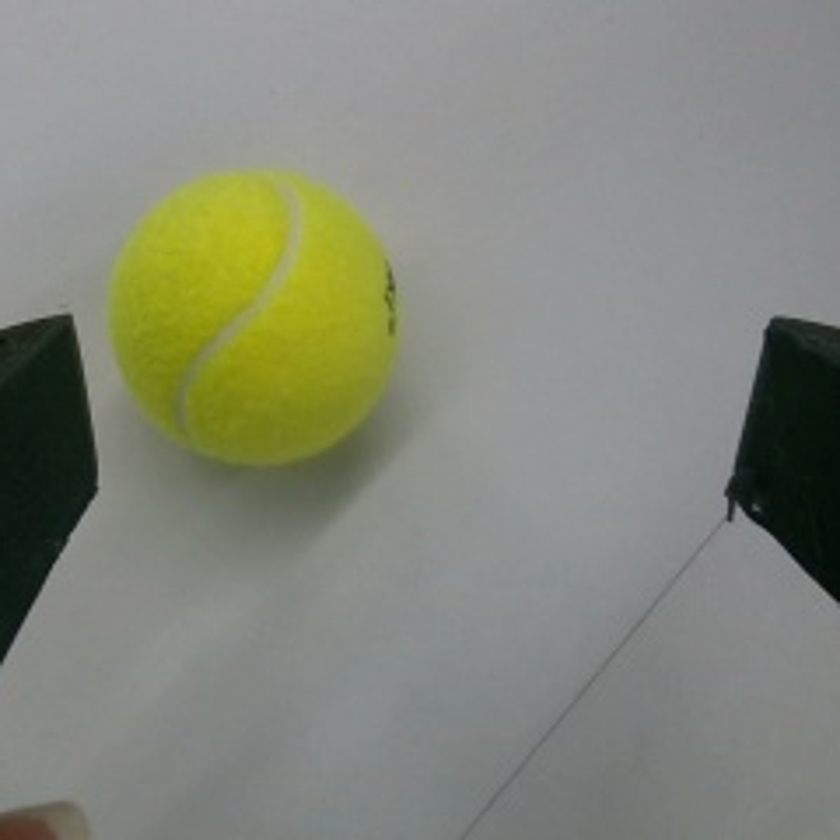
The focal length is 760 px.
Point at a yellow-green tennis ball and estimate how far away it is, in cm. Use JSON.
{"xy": [250, 285], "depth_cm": 14.5}
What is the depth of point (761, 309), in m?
0.229
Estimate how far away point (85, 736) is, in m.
0.166
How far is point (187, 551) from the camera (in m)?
0.184
